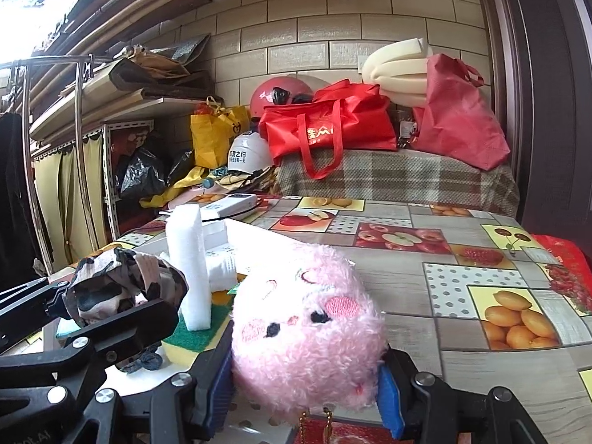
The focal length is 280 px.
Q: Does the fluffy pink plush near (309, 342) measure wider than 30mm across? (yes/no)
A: Yes
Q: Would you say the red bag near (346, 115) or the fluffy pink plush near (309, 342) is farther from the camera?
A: red bag
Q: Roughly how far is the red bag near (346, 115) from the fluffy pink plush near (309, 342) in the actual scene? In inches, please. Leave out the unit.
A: 28.9
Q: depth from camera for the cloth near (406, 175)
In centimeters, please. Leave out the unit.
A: 70.2
